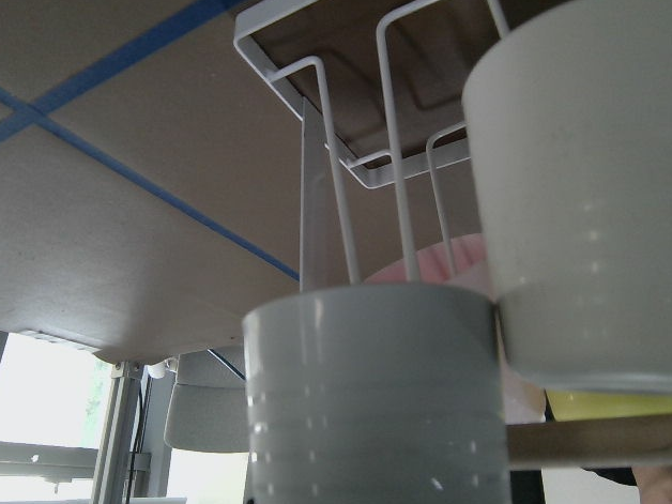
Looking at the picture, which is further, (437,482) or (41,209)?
(41,209)

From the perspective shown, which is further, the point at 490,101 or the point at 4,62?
the point at 4,62

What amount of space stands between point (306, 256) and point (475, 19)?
12.5cm

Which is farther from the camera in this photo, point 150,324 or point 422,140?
point 150,324

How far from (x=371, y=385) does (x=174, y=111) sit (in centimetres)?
21.8

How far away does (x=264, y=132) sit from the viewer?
10.92 inches

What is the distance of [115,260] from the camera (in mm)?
427

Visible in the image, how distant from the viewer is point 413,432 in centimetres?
8.9

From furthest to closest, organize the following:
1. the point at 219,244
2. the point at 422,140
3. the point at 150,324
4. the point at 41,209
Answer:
the point at 150,324 > the point at 219,244 > the point at 41,209 > the point at 422,140

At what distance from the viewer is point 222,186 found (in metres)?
0.326

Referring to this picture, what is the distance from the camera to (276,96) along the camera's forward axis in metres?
0.252

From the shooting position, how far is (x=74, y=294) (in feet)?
1.639

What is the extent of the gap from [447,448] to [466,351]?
0.019 meters

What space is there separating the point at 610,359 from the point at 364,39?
0.175 meters

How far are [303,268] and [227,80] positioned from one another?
10.4 cm

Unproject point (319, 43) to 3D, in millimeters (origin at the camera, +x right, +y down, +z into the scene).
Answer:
(-7, -94, 222)

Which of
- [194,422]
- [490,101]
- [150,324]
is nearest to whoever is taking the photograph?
[490,101]

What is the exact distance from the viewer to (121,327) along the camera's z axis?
59.8 cm

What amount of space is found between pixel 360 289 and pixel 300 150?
0.685 ft

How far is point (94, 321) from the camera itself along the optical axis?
1.893 ft

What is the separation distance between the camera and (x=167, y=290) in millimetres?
489

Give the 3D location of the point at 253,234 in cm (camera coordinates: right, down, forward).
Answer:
(-6.5, -1.3, 38.7)

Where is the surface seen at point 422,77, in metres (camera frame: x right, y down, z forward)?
(0.042, -0.085, 0.241)
